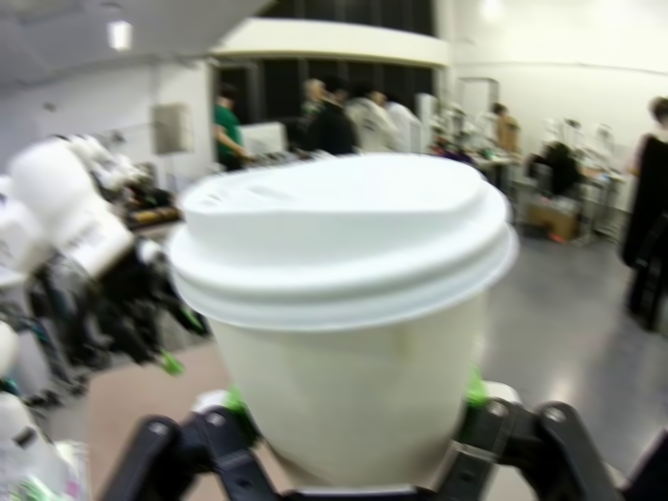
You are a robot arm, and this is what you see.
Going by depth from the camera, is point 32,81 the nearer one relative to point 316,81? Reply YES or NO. NO
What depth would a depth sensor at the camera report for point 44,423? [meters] 1.53 metres
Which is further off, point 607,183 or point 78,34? Point 607,183
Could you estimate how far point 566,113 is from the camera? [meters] 5.01 metres
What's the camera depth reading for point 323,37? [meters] 6.31 metres
